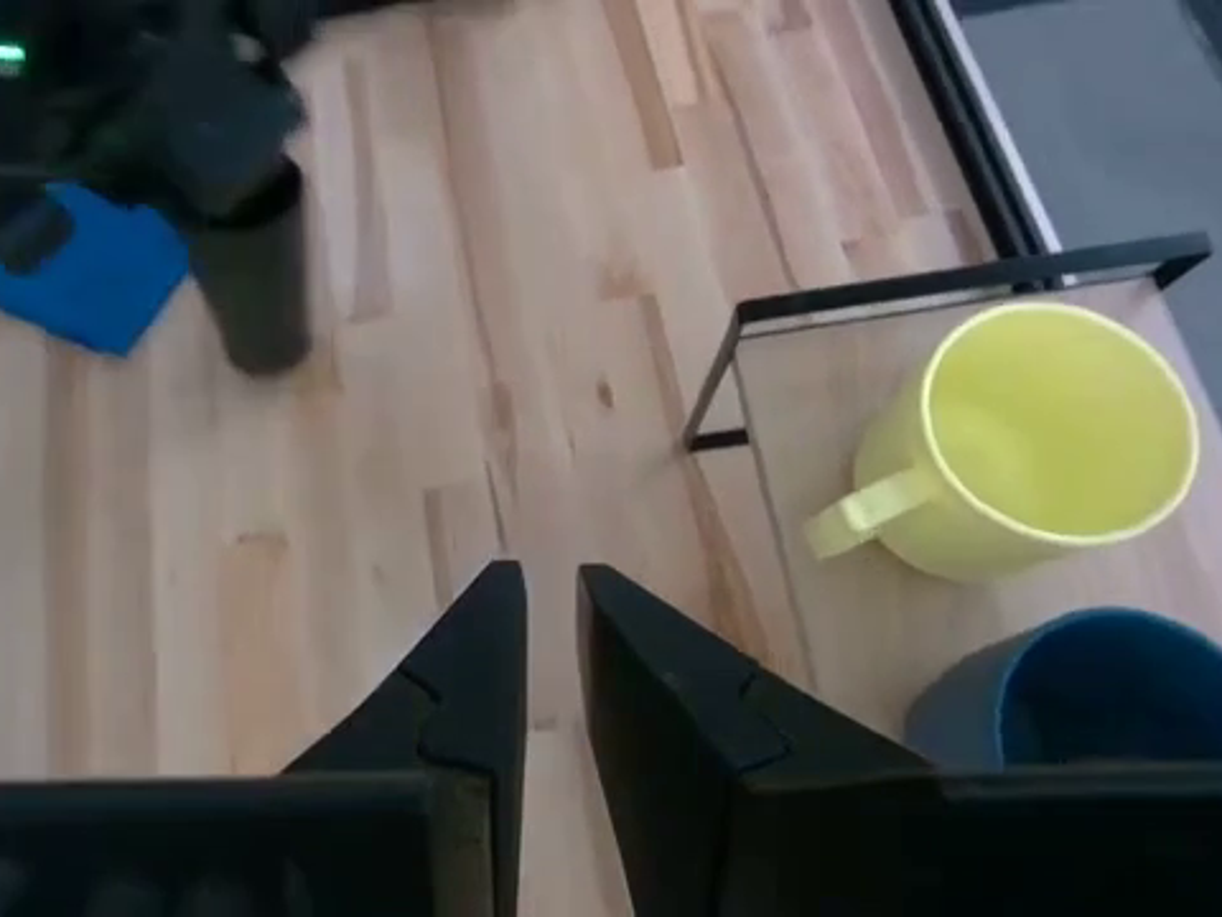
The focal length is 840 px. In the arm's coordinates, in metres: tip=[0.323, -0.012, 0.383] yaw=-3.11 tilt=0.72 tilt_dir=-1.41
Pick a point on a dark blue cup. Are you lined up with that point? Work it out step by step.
Dark blue cup: pixel (1093, 701)
Where the gripper would land if lowered straight down: (583, 729)
Offset right in the image: about 0.177 m
Offset up in the image: about 0.000 m
Image right, in the arm's axes = (cos(yaw), sin(yaw)) = (cos(-3.11), sin(-3.11)) = (-1.000, -0.032)
Image up, in the arm's axes = (-sin(yaw), cos(yaw)) = (0.032, -1.000)
Move = offset right * image right + offset up * image up = 0.177 * (-1.000, -0.032) + 0.000 * (0.032, -1.000) = (-0.177, -0.006) m
New position = tip + move = (0.323, -0.012) + (-0.177, -0.006) = (0.146, -0.018) m
Distance to move = sqrt((-0.177)^2 + (-0.006)^2) = 0.177 m
Lined up (within 0.02 m)? 0.177 >= 0.02, so no
